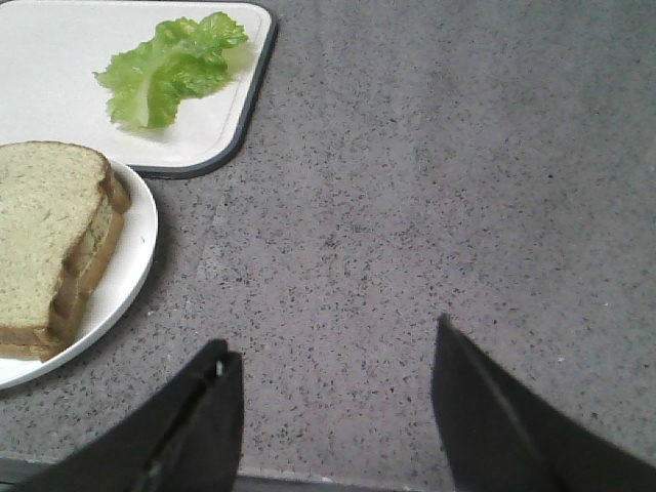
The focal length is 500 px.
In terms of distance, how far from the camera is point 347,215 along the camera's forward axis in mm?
349

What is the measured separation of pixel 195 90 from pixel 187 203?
11.9 cm

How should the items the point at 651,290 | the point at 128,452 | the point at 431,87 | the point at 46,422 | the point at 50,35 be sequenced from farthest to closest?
the point at 50,35 > the point at 431,87 > the point at 651,290 > the point at 46,422 > the point at 128,452

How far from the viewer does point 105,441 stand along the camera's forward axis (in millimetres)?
75

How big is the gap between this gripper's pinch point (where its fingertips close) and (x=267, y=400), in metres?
0.170

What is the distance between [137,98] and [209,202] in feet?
0.338

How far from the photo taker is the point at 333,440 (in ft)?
0.849

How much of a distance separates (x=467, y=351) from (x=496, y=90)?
1.230ft

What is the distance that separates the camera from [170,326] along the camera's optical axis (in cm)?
30.2

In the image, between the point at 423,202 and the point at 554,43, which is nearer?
the point at 423,202

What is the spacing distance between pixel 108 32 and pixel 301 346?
386 millimetres

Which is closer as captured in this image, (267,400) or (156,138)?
(267,400)

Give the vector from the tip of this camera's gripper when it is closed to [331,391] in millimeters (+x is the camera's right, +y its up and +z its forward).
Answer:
(1, -53, 158)

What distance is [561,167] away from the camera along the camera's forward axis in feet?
1.211

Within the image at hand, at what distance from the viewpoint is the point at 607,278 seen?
311mm

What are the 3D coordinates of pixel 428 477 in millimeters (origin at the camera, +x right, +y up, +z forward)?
(51, -118, 247)

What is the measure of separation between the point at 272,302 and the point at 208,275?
0.155ft

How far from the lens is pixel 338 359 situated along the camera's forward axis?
0.285m

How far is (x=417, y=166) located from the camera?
37.6cm

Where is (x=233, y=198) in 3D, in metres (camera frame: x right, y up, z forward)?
(-0.066, 0.026, 0.364)

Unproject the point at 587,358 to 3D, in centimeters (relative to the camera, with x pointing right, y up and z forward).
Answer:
(14.5, -6.8, 28.0)

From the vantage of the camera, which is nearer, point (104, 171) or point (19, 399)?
point (19, 399)

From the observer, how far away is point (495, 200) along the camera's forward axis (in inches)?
13.87

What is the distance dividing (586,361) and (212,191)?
263 millimetres

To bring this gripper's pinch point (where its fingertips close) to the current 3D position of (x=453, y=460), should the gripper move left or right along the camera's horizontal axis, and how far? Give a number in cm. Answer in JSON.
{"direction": "right", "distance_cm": 2.3}

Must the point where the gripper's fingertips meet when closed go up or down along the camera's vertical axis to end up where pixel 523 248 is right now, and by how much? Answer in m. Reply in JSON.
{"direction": "up", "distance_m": 0.023}

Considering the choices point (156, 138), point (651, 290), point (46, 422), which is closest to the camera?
point (46, 422)
